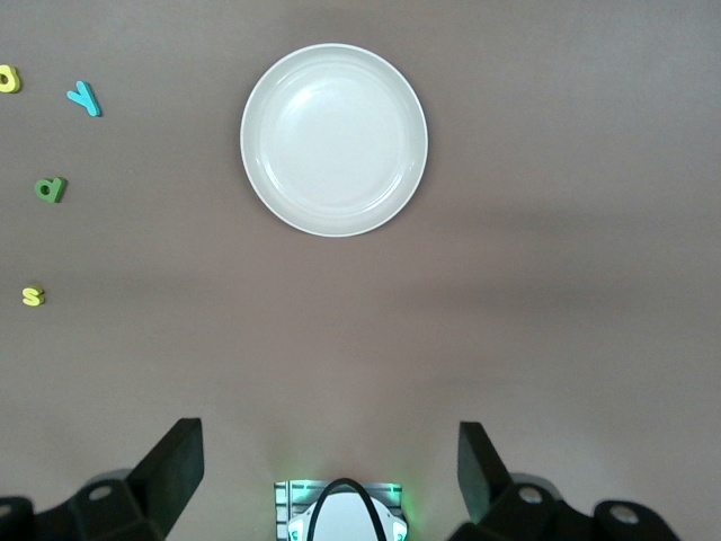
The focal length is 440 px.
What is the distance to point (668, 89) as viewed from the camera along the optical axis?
1.530 ft

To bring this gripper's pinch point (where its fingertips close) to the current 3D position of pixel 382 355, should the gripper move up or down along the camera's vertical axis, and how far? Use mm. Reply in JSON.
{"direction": "down", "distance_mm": 52}

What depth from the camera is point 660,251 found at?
1.753ft

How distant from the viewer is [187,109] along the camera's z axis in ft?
1.540

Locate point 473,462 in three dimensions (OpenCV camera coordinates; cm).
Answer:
(3.2, 5.6, 12.7)

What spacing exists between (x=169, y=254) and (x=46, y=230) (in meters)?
0.146

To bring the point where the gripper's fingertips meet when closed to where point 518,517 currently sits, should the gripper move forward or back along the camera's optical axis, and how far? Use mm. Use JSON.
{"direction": "back", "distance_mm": 67}

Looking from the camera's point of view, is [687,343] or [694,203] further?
[687,343]

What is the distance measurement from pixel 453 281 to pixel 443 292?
0.063 feet

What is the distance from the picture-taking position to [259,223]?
0.517 m

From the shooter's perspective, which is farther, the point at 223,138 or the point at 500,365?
the point at 500,365

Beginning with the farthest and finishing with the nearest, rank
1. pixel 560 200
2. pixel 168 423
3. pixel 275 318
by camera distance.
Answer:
pixel 168 423, pixel 275 318, pixel 560 200

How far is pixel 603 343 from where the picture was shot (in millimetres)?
580

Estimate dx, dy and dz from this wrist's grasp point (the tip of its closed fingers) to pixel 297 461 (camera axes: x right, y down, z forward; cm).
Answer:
(-8.7, 22.4, 48.8)

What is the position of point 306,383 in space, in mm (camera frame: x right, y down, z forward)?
(-78, 154, 600)

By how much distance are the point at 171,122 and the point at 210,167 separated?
6.1 centimetres

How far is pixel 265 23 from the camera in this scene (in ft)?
1.443

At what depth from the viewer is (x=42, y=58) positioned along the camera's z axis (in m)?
0.448

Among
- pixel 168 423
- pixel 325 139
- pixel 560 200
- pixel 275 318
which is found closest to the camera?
pixel 325 139

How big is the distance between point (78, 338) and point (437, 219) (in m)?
0.492

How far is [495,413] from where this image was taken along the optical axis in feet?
2.035

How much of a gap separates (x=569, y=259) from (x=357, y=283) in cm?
26.4

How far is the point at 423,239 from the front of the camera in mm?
526

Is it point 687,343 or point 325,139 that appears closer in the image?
point 325,139

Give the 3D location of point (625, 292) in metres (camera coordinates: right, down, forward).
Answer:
(0.336, 0.026, 0.553)

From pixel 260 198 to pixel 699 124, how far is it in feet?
1.619

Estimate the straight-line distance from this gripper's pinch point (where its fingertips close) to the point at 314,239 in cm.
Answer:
37.7
